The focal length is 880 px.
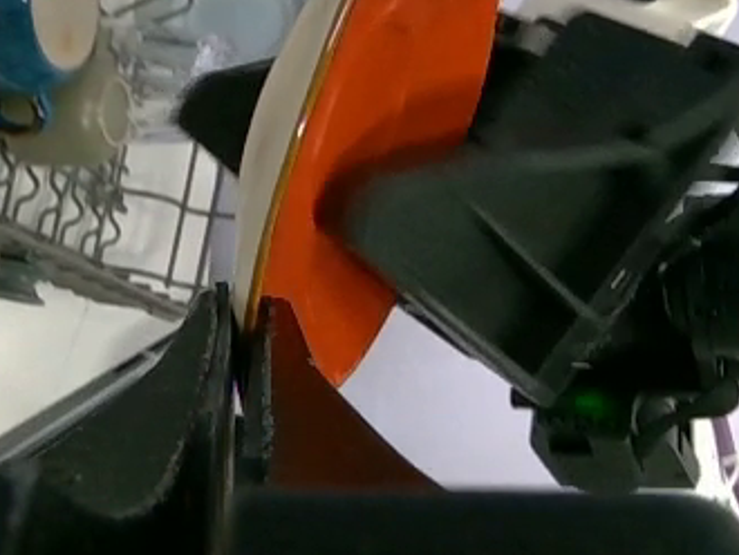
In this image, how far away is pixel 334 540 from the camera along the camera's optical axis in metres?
0.03

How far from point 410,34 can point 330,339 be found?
6.4 centimetres

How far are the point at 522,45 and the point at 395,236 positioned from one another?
0.332ft

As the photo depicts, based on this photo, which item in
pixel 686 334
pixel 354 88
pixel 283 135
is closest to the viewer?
pixel 283 135

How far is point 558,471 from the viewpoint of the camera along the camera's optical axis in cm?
36.3

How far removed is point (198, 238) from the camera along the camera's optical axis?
0.80 meters

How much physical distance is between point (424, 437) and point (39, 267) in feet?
1.86

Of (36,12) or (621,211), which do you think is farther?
(36,12)

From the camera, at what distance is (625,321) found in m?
0.32

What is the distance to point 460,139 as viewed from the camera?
19.3cm

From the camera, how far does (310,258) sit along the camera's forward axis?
167 millimetres

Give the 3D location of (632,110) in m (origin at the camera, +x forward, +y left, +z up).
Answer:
(0.218, -0.064, 0.041)

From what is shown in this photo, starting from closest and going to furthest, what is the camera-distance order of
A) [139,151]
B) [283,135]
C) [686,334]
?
[283,135]
[686,334]
[139,151]

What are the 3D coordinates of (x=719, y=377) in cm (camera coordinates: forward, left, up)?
(32.9, -12.4, -3.5)

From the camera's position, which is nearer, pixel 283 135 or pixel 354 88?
pixel 283 135

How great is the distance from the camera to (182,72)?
0.51 m

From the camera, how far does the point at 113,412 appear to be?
0.09 m

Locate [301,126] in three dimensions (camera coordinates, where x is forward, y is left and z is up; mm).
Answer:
(133, 11, 23)

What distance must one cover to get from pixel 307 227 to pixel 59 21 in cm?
28.0

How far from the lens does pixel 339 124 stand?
15.7 centimetres

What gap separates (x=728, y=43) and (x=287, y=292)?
138mm

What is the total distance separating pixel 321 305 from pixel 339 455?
0.10 meters

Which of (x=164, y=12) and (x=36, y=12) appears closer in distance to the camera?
(x=36, y=12)
